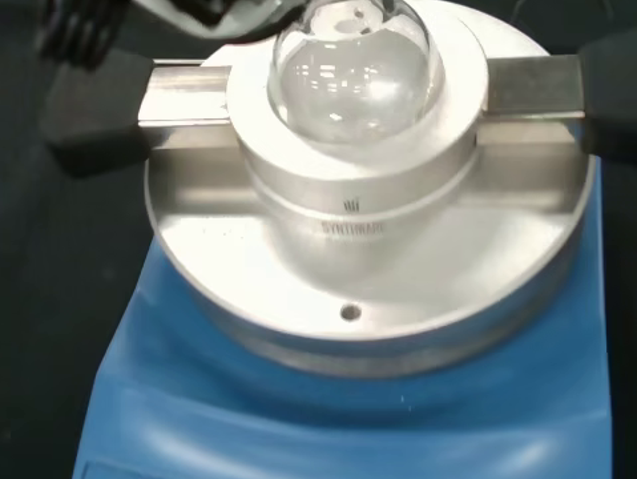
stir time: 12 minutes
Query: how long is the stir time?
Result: 12 minutes
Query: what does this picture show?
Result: a round silver metal device with a clear glass dome-like piece in its middle and a dark-ended bar on each side, sitting on a blue base.
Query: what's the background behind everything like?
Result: a dark, nearly black surface
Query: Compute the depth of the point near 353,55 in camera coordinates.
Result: 8.7 in
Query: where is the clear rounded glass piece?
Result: it's sitting in the middle of the silver metal ring.
